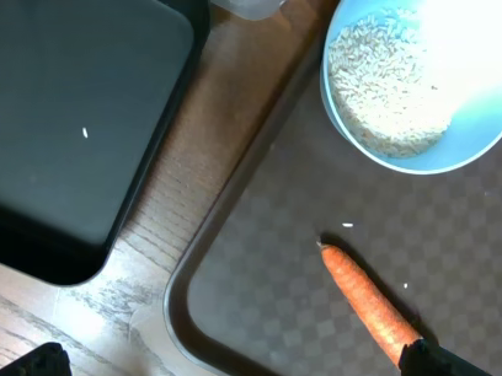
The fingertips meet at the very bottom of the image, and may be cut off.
**Question:** Project the fingertip-to-carrot at pixel (393, 332) vector onto the approach axis: how long is it in centimeters?
**Answer:** 13.7 cm

**Question:** Project the fingertip-to-matte black tray at pixel (10, 97) vector onto the approach axis: how long is it in centimeters?
**Answer:** 18.5 cm

**Question:** Project the fingertip-to-rice at pixel (395, 109) vector onto the approach axis: how long is it in centimeters?
**Answer:** 18.3 cm

**Question:** Project the fingertip-to-pale-blue bowl at pixel (478, 30) vector onto the approach axis: how long is it in centimeters?
**Answer:** 19.4 cm

**Question:** Is the rice at pixel (395, 109) left or right of the gripper, and by how much in centimeters?
**Answer:** right: 10.1 cm

**Question:** How far across, left or right, is the matte black tray at pixel (10, 97) from the jaws in centimeters?
**Answer:** left: 13.9 cm

